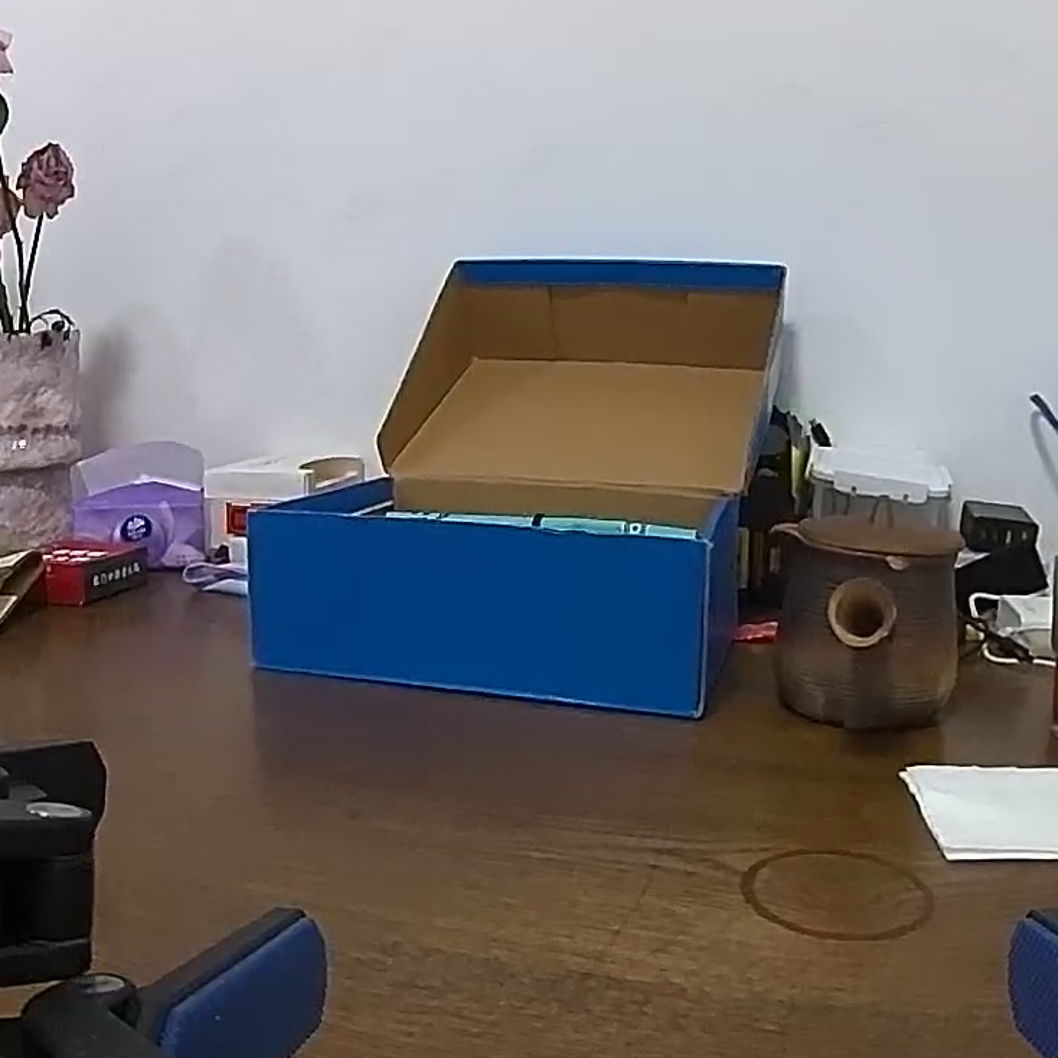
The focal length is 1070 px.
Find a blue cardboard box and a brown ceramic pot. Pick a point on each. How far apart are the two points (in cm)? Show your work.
Blue cardboard box: pixel (567, 443), depth ≈ 82.0 cm
Brown ceramic pot: pixel (871, 593), depth ≈ 55.6 cm
Difference across the image ≈ 22.9 cm
Depth difference = 82.0 - 55.6 = 26.4 cm
Distance = √(difference across the image² + depth difference²) = √(22.9² + 26.4²) = 34.9 cm
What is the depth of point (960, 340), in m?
0.86
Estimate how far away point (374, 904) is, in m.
0.38
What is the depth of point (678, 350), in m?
0.89
